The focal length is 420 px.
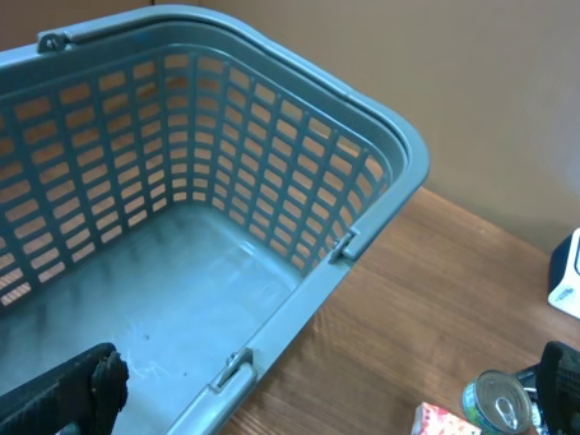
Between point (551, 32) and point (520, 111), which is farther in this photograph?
point (520, 111)

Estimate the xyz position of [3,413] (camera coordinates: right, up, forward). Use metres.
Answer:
(-0.044, -0.031, 0.068)

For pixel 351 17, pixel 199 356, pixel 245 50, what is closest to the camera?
pixel 245 50

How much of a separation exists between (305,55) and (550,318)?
0.599 meters

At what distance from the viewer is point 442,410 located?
447mm

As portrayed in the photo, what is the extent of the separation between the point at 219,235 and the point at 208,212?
0.037 meters

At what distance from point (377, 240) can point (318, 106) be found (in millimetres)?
310

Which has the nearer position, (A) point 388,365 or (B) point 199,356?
(B) point 199,356

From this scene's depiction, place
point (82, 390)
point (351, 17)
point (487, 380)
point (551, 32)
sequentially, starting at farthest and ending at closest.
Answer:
point (351, 17) → point (551, 32) → point (487, 380) → point (82, 390)

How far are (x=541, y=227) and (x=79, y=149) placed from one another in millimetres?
713

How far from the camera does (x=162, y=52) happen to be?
416mm

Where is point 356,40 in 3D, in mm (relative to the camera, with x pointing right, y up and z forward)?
(110, 292, 674)

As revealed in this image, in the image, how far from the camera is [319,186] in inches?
17.39

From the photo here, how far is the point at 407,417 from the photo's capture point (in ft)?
1.538

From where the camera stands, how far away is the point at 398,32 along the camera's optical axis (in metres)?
0.632

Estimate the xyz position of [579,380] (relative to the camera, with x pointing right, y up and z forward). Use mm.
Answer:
(56, -31, 74)

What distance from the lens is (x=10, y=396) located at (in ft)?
0.242

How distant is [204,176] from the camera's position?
0.539m

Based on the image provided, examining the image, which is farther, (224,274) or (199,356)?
(224,274)

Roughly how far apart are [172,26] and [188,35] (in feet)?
0.053

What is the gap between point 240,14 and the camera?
754 mm

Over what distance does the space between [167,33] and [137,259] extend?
0.255 metres

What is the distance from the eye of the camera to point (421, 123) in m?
0.699
